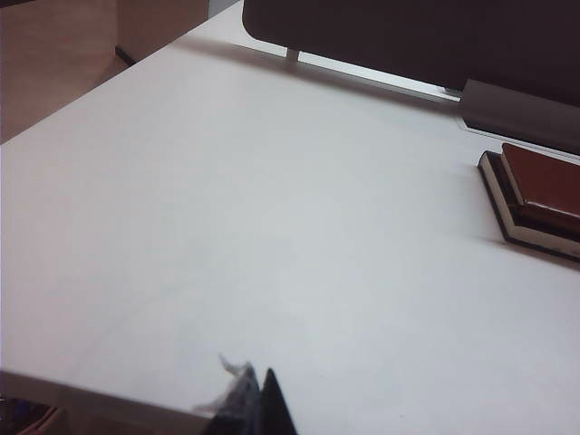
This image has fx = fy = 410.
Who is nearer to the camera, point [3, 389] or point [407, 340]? point [3, 389]
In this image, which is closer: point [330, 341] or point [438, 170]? point [330, 341]
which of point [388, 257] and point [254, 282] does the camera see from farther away point [388, 257]
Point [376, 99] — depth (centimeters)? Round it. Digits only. 69
